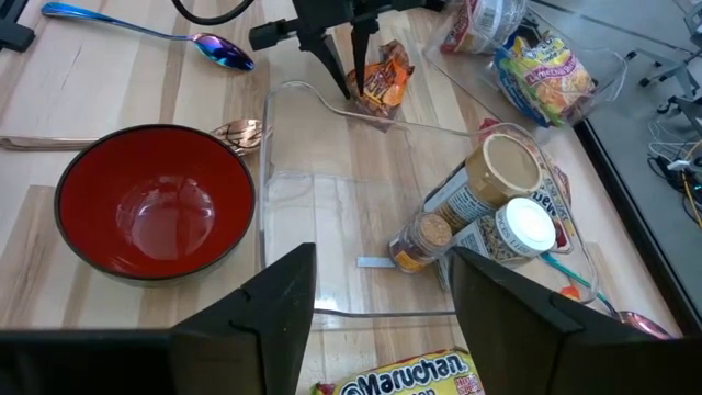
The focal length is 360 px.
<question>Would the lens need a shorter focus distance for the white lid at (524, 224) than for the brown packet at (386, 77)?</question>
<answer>Yes</answer>
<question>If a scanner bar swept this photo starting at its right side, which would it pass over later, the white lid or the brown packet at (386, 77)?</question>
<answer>The brown packet</answer>
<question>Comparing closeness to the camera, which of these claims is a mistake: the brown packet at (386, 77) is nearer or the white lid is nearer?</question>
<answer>The brown packet is nearer</answer>
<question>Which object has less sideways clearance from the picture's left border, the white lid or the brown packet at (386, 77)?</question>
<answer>The brown packet</answer>
